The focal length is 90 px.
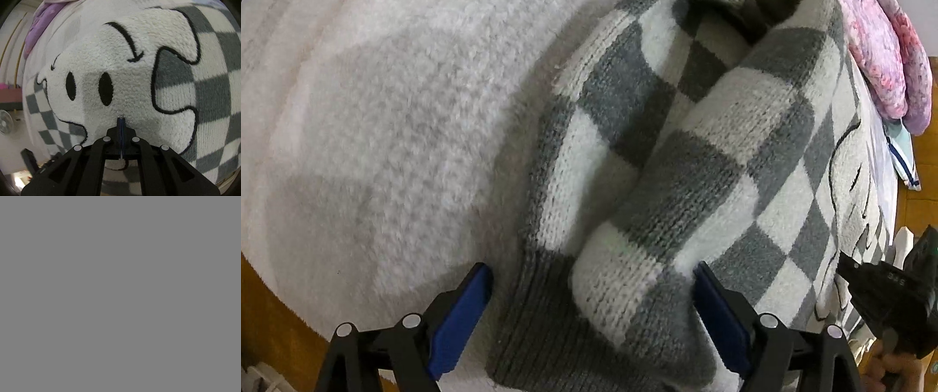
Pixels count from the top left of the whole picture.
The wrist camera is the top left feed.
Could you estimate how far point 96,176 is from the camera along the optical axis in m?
0.04

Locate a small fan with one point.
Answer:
(5, 123)

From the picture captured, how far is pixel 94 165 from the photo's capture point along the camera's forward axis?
1.83 inches

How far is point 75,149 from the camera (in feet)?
0.20
